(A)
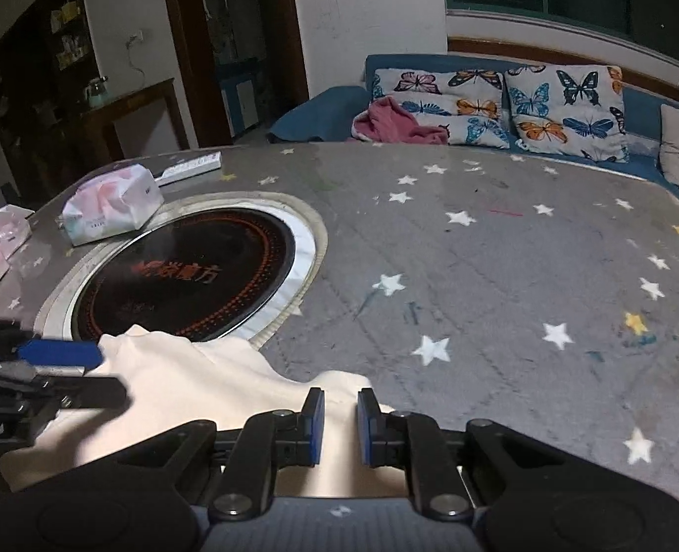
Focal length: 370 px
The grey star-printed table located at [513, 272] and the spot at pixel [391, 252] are 10 cm apart.
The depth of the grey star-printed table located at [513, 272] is 26 cm.
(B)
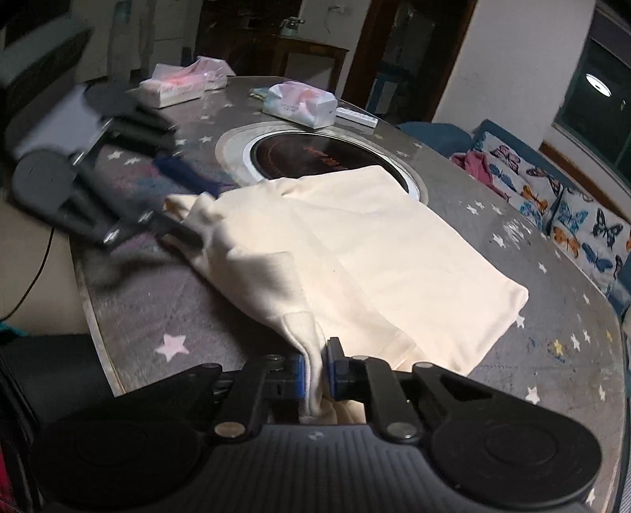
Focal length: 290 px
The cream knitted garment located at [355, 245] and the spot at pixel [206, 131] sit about 31 cm from each other.
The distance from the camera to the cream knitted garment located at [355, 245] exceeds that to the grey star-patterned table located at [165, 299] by 8 cm.
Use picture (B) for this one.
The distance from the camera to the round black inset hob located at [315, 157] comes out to 41 cm.
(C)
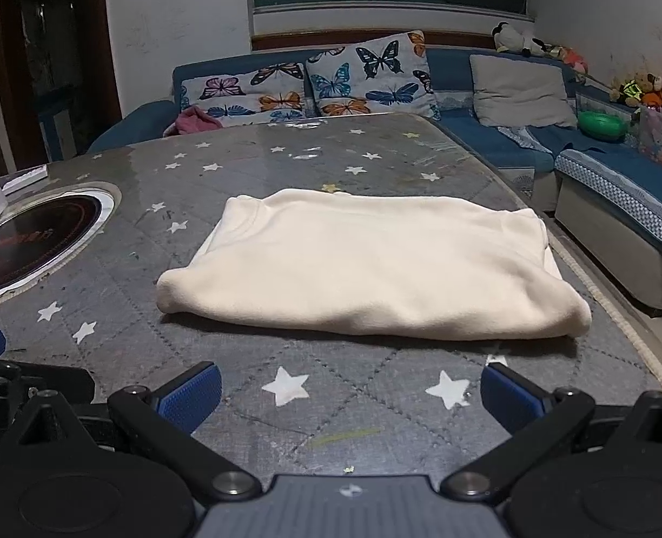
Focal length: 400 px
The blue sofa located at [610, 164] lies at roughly 128 cm from the camera.
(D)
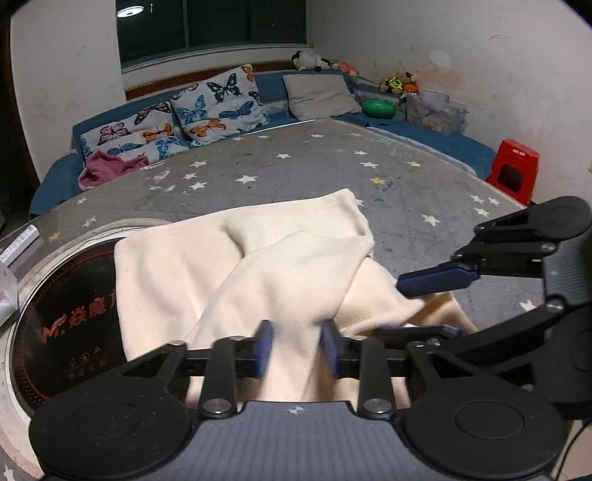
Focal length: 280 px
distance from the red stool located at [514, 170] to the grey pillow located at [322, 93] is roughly 150 cm
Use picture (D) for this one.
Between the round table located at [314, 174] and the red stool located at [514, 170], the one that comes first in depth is the round table.
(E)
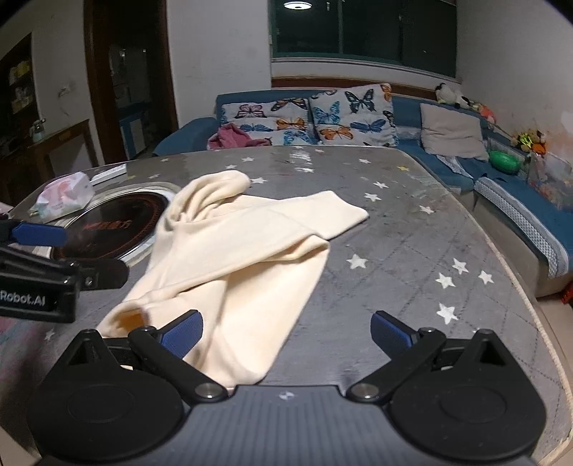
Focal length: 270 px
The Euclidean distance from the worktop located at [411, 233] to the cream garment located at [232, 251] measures 22 cm.
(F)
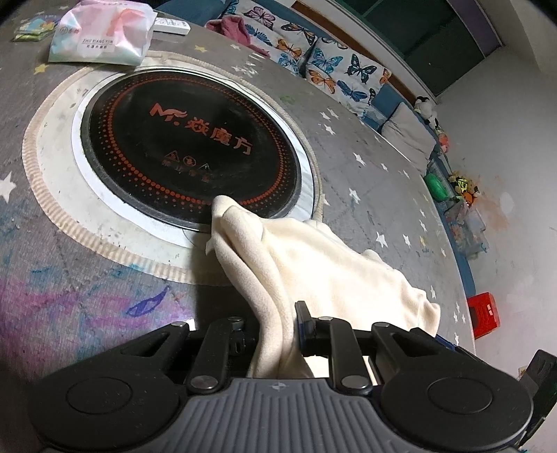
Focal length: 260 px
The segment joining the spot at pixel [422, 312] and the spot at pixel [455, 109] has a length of 304 cm.
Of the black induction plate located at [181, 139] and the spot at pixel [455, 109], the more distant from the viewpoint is the spot at pixel [455, 109].
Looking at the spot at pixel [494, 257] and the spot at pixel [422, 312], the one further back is the spot at pixel [494, 257].
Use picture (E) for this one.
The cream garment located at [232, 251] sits 24 cm from the camera.
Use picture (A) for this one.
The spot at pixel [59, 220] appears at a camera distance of 50 cm.
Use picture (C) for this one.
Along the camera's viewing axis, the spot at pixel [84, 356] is 23 cm out.
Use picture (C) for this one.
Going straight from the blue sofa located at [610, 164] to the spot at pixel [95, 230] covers 168 cm.
